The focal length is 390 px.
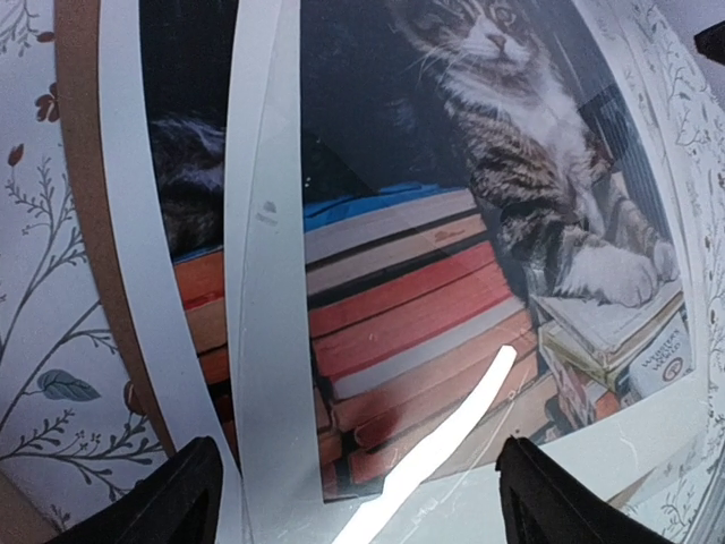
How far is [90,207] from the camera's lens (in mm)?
103

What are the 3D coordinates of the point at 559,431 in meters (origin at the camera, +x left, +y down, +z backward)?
(-0.087, 0.072, -0.143)

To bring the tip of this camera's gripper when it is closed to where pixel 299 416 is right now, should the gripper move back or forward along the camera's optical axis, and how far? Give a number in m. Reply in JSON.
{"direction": "forward", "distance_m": 0.021}

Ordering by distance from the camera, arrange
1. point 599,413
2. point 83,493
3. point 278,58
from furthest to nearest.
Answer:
point 599,413, point 278,58, point 83,493

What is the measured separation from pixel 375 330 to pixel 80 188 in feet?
0.36

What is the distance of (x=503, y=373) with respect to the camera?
0.451ft

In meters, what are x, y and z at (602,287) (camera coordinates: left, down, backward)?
(-0.117, 0.010, -0.160)

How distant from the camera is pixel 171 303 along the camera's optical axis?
10.8cm

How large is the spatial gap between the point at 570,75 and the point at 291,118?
0.531 ft

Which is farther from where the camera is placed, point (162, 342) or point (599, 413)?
point (599, 413)

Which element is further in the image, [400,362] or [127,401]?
[400,362]

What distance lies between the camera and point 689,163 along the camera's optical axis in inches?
8.62

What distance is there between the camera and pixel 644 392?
0.543 feet

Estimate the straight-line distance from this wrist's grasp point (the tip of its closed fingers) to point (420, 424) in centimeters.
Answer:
3.8

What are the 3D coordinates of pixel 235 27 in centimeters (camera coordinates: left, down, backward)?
(4.8, -9.2, -12.4)

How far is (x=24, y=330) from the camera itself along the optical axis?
0.09 m

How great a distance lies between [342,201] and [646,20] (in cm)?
37.1

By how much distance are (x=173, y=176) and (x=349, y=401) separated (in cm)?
9.2

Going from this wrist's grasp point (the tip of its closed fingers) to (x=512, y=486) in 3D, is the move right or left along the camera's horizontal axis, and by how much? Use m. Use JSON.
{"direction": "right", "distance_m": 0.039}

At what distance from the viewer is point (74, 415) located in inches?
3.68

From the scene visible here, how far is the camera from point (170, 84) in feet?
0.38

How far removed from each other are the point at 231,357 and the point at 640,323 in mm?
199

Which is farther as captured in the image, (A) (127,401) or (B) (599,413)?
(B) (599,413)

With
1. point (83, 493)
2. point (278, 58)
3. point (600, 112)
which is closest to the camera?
point (83, 493)

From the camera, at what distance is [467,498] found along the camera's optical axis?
127 millimetres

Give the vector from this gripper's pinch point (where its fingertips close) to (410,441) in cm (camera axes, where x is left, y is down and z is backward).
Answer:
(-1.7, 0.9, -3.0)

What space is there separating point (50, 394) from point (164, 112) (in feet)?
0.33
